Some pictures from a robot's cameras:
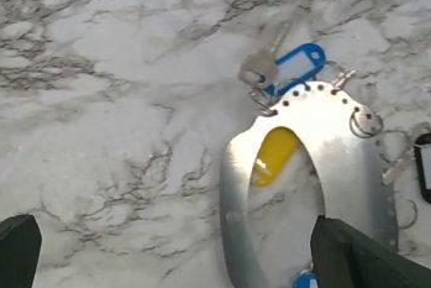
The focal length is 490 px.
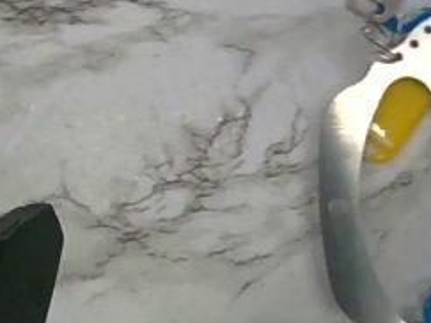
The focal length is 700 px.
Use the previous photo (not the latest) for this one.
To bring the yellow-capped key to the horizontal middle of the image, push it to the left.
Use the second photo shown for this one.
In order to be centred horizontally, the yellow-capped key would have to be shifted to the left.
